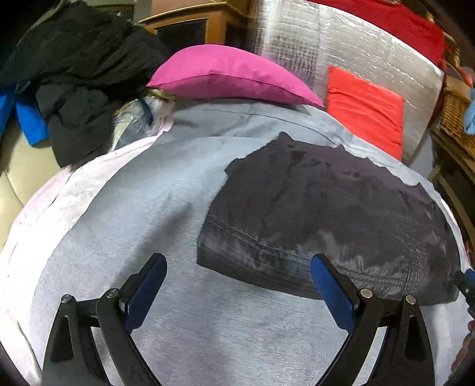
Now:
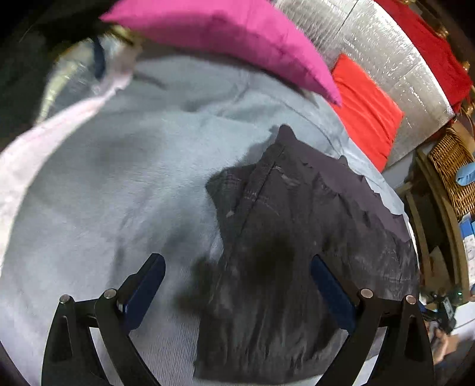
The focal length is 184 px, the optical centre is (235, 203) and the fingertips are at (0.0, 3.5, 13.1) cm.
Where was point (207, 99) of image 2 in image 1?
[226, 128]
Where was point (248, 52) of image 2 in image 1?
[240, 90]
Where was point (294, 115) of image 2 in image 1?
[290, 125]
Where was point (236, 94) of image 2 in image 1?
[244, 121]
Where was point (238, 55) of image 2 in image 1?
[235, 94]
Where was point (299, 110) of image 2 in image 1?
[292, 120]
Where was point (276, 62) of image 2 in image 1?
[260, 91]
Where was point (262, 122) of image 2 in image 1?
[265, 135]
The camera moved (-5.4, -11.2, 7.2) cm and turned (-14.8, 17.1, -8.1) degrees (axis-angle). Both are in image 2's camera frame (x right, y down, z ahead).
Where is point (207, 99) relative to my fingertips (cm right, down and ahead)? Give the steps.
Same point in image 1: (226, 128)
Lens distortion: too large to triangulate
Depth ≈ 23.2 cm
Right of the camera ≈ -4.1 cm
Down from the camera ≈ -15.1 cm
From the fingertips = (right, down, depth) − fingertips = (-4.1, -15.1, 23.2) − (0.0, 3.5, 13.1) = (-4.1, -18.6, 10.1) cm
Between the fingers? no
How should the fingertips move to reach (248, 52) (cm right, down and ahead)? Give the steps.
Same point in image 1: (240, 90)
Lens distortion: too large to triangulate
Depth ≈ 17.3 cm
Right of the camera ≈ 1.5 cm
Down from the camera ≈ -19.2 cm
From the fingertips = (right, down, depth) − fingertips = (1.5, -19.2, 17.3) − (0.0, 3.5, 13.1) = (1.5, -22.7, 4.2) cm
Between the fingers? no
